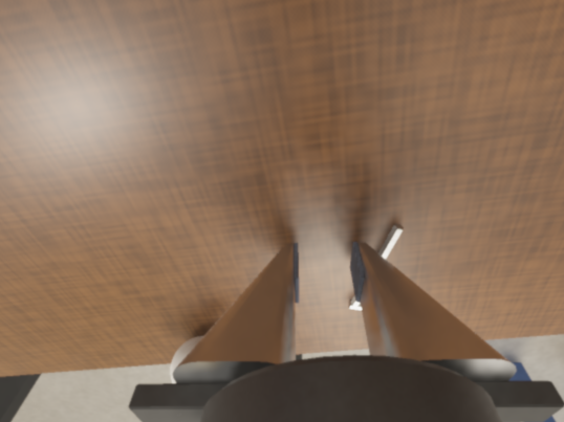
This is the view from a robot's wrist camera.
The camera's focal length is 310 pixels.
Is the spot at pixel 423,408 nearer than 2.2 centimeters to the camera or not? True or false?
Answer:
False.
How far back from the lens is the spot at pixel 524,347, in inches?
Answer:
76
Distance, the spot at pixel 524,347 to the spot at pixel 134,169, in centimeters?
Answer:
256
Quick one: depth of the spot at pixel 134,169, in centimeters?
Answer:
10
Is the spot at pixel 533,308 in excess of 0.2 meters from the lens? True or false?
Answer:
False.
